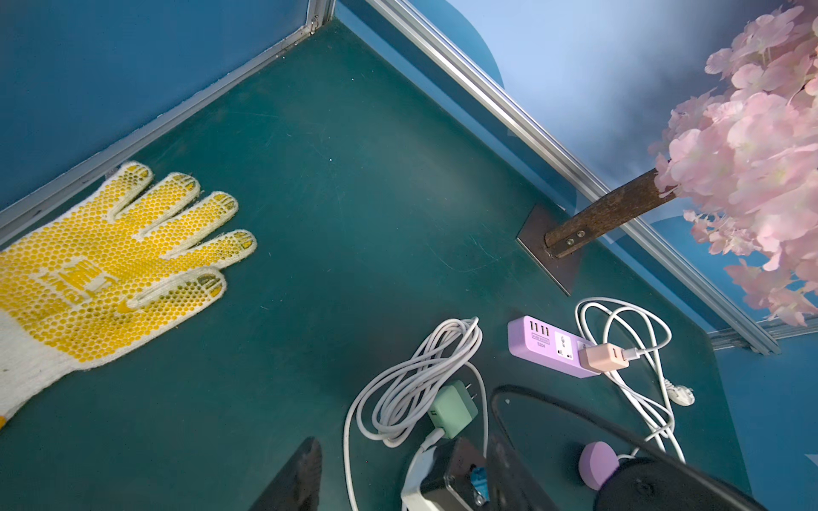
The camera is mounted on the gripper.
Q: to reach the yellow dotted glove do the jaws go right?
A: no
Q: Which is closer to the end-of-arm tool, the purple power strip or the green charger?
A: green charger
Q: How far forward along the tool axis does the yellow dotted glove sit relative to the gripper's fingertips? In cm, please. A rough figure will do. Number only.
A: 14
